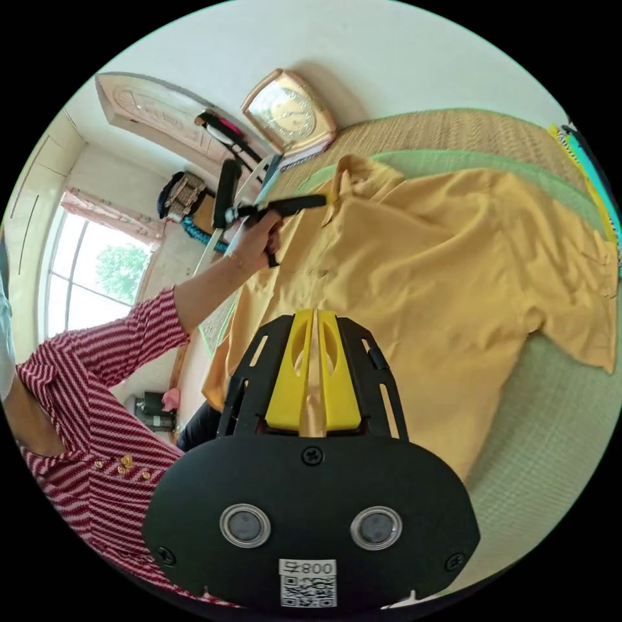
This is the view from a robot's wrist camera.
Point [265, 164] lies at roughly 0.813 m from the camera.
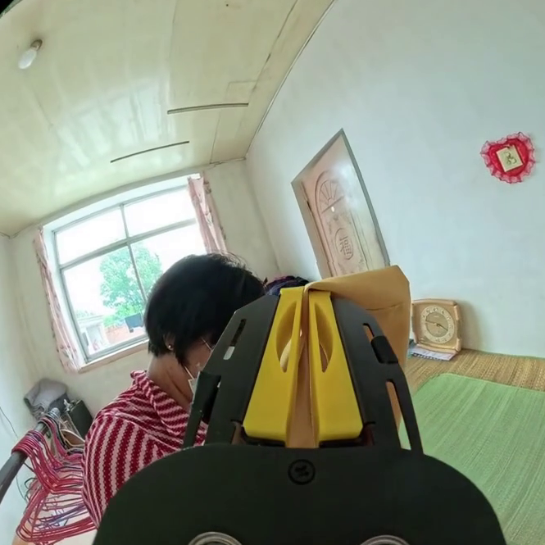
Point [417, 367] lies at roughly 1.327 m from the camera.
